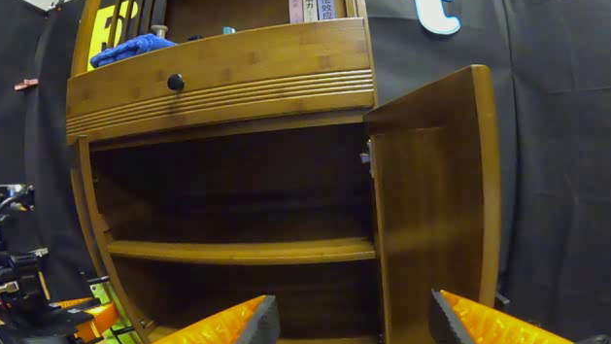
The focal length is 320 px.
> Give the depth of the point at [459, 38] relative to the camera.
90.4cm
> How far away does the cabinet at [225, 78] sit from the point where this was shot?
42.3cm
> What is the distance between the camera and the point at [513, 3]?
83.3cm
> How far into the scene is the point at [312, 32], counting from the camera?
40.7cm
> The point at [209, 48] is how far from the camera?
42.4cm
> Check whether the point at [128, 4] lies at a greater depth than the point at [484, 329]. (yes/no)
yes
